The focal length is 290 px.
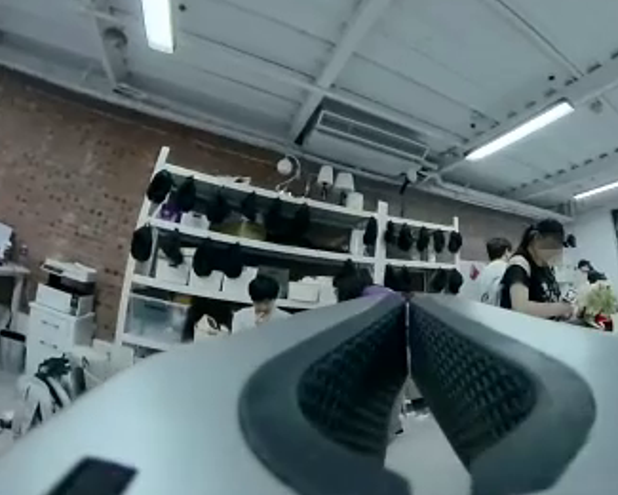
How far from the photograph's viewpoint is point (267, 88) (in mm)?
2650

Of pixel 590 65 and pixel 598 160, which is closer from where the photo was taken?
pixel 590 65

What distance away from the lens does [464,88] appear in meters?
2.046

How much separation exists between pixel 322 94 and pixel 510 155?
2.686m

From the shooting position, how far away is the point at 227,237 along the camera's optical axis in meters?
2.395

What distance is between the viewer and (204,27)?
1.970 metres

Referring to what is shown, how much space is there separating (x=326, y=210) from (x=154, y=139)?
6.389 ft

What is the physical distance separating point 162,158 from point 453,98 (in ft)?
8.663

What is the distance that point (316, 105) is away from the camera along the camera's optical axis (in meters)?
2.525

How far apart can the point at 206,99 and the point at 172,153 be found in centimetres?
69.6

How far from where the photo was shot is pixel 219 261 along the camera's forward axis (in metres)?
2.378

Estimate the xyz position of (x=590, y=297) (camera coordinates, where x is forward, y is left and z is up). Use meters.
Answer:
(0.786, -1.011, -0.282)

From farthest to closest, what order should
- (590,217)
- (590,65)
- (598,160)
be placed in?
(590,217) → (598,160) → (590,65)

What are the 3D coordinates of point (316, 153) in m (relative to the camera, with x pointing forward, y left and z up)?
(3.255, -0.055, 1.068)

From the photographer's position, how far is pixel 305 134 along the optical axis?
3082 mm

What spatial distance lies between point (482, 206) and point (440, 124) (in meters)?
1.983

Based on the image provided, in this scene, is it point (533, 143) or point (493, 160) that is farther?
point (493, 160)

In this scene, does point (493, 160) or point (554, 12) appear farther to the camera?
point (493, 160)

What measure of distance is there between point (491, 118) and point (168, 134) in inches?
137.40

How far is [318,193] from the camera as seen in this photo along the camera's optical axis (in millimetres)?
2851

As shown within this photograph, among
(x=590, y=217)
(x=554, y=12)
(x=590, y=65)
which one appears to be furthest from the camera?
(x=590, y=217)

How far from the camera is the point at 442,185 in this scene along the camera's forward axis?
11.325 feet

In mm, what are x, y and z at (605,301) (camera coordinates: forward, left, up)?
(755, -1067, -308)
